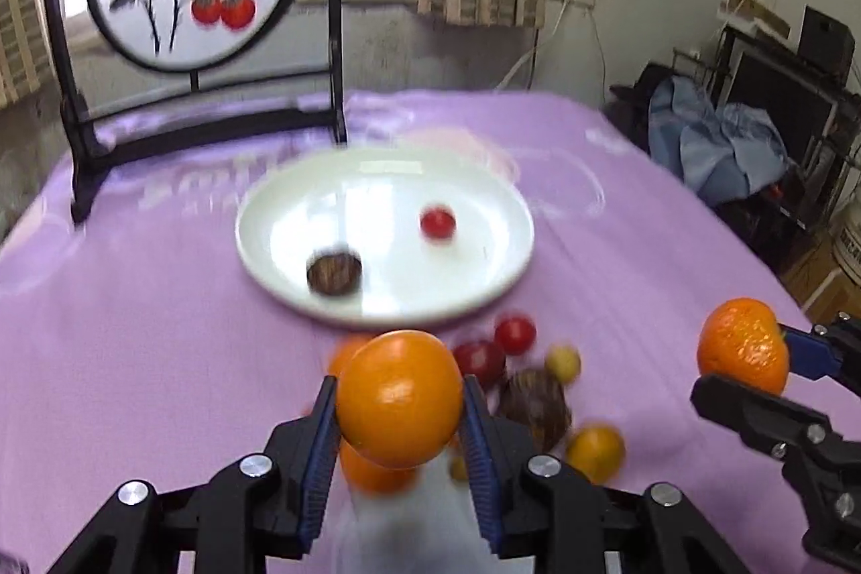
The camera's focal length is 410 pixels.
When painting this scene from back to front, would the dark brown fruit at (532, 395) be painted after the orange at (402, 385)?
No

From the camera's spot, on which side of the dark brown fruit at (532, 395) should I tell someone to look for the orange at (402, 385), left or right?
Left

